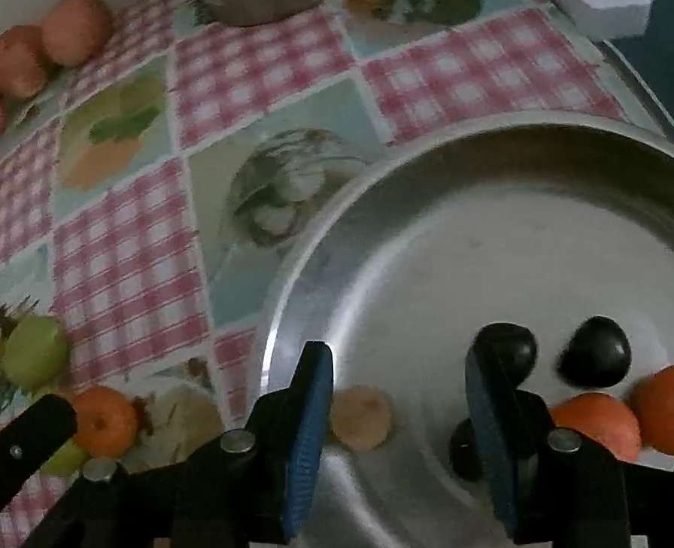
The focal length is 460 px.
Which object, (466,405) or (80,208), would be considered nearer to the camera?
(466,405)

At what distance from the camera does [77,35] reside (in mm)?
339

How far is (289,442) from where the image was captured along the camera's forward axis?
3.29 inches

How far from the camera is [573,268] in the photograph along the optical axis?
187 mm

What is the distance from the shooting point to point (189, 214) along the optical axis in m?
0.261

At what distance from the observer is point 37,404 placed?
0.148 meters

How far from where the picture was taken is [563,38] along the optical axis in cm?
22.5

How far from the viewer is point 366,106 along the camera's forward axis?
0.248m

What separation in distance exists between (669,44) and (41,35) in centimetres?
52.9

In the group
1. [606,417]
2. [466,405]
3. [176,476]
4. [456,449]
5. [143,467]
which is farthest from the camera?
[143,467]

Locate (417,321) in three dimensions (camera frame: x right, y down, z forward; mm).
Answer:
(35, 21, 201)

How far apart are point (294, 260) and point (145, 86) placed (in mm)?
230

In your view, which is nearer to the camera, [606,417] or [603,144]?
[606,417]

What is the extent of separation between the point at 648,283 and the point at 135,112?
0.346 meters

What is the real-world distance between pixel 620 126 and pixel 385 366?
14.9 centimetres

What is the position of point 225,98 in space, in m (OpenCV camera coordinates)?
(-0.076, -0.113, 0.283)

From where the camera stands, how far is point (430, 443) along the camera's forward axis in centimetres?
18.3
